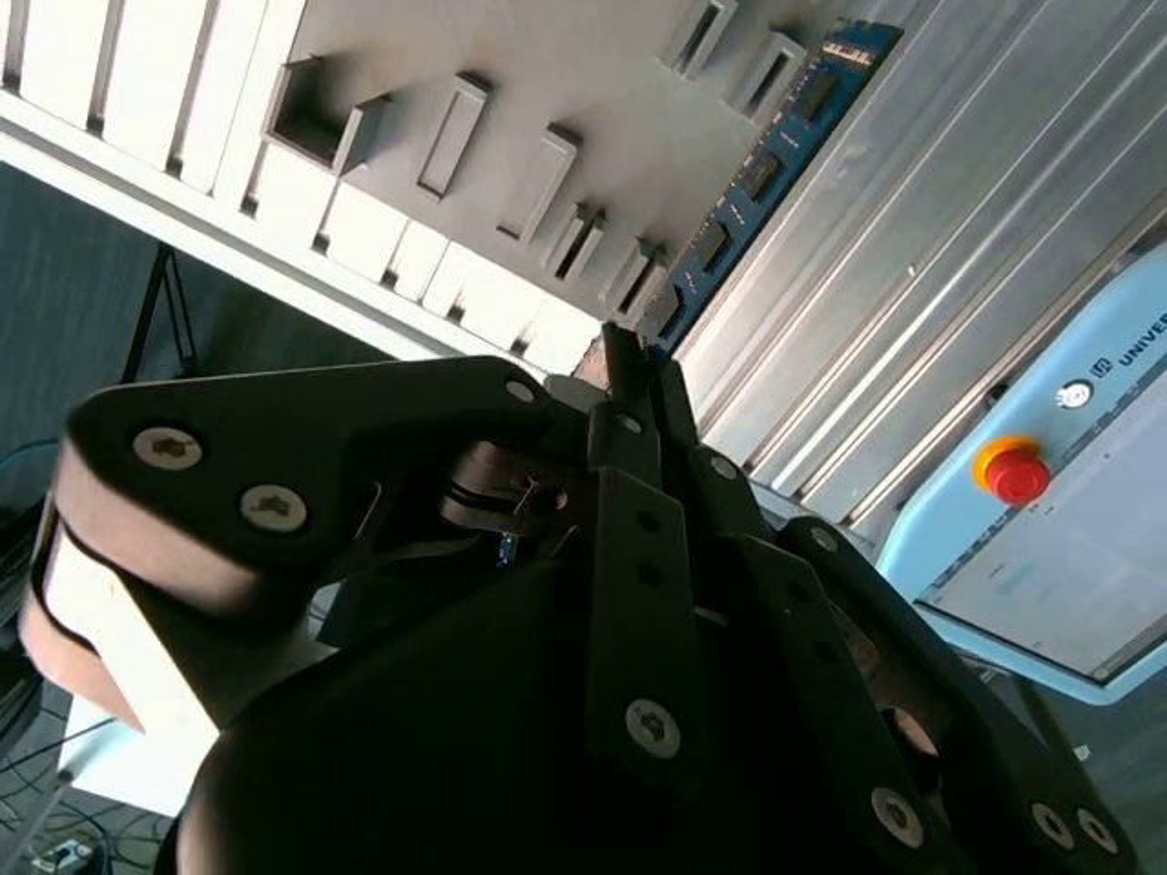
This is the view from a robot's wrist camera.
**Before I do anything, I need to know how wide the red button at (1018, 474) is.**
2.8 cm

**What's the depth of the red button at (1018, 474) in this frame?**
37.5 cm

